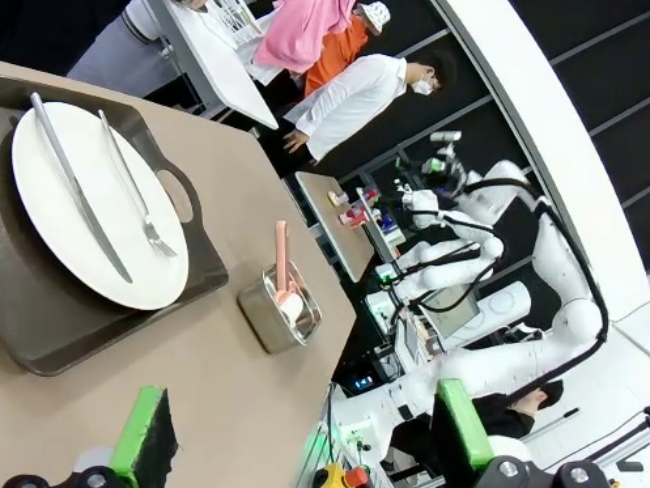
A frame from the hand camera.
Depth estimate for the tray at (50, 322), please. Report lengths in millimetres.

About 335 millimetres.

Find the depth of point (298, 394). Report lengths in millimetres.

About 710 millimetres.

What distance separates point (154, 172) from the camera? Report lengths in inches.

About 24 inches.

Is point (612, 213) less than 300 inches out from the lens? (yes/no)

Yes.

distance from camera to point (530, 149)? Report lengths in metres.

About 4.67 metres.

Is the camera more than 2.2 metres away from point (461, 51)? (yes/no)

Yes.

